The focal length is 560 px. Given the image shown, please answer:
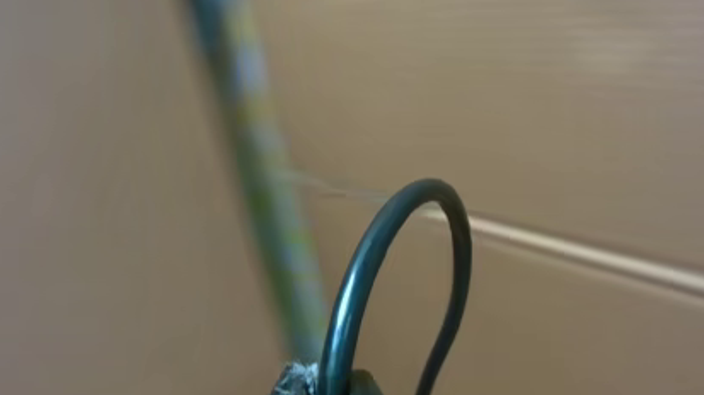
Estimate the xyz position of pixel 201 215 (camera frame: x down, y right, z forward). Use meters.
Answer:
(0.019, -0.160, 0.587)

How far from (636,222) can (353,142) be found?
28.3cm

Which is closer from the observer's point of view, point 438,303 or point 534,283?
point 534,283

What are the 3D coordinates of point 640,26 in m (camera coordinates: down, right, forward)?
(-0.108, 0.181, 0.349)

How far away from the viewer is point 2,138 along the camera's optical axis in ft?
1.469

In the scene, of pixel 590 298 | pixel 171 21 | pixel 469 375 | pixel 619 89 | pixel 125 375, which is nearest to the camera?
pixel 619 89

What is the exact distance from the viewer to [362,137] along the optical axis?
56.8cm

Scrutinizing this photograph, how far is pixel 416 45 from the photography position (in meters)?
0.470

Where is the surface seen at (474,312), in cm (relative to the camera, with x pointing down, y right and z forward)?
(11.6, 12.3, 55.9)

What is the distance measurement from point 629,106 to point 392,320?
0.395 metres

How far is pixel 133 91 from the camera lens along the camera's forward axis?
0.513 metres

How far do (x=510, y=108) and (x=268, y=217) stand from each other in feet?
1.059

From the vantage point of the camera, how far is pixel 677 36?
0.338 m

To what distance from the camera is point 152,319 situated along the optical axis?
0.569 m

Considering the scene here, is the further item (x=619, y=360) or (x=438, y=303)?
(x=438, y=303)

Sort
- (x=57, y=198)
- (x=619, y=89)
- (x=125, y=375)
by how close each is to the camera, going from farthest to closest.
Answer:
(x=125, y=375) > (x=57, y=198) > (x=619, y=89)

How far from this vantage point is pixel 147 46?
51.2cm

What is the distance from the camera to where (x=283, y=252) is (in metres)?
0.676

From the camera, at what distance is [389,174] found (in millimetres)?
563

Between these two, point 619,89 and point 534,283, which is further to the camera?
point 534,283

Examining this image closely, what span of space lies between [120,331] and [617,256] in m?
0.460

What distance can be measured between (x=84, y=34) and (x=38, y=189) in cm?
14.1

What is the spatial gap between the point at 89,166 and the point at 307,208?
0.270 meters
